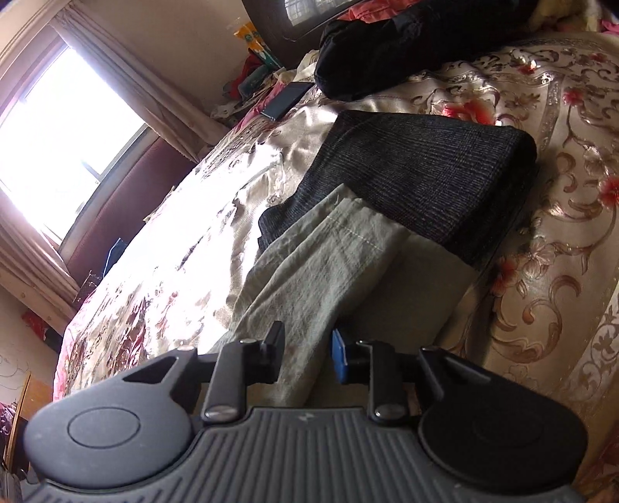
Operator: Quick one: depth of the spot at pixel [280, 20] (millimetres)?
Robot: about 957mm
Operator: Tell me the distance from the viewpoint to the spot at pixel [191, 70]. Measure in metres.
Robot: about 1.681m
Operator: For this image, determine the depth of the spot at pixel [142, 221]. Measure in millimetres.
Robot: about 1904mm
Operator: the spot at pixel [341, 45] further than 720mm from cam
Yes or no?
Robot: no
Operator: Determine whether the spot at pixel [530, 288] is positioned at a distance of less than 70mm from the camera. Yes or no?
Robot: no
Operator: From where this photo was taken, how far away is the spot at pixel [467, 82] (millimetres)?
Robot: about 248mm
